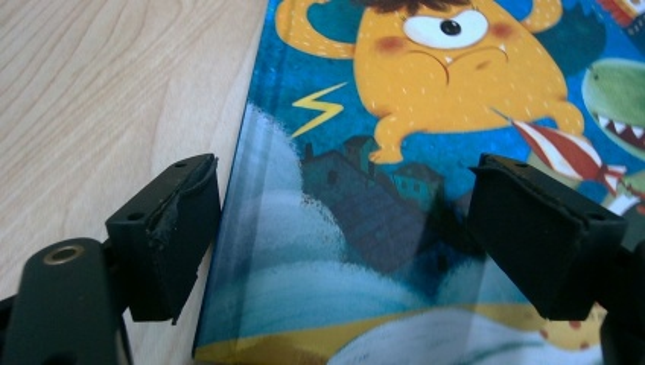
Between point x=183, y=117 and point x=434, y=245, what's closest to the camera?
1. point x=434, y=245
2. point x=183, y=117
1.

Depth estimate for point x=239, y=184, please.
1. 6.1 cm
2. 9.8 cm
2.

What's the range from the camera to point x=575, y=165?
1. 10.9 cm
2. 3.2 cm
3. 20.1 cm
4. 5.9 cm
1.

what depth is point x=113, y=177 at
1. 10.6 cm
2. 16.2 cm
1.

